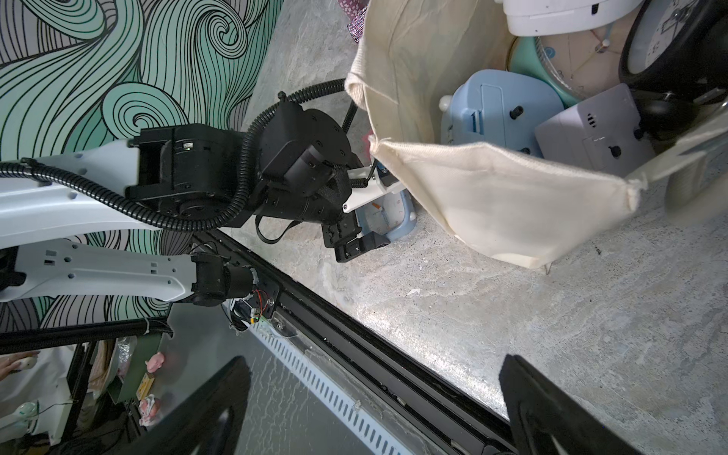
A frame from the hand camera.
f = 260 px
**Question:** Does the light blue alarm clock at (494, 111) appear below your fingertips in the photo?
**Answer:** no

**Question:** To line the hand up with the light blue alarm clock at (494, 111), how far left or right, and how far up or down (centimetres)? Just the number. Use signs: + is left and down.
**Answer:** (-8.6, -7.4)

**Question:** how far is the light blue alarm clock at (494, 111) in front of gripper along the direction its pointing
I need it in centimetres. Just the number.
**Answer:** 13.4

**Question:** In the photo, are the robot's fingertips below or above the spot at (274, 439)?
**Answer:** above

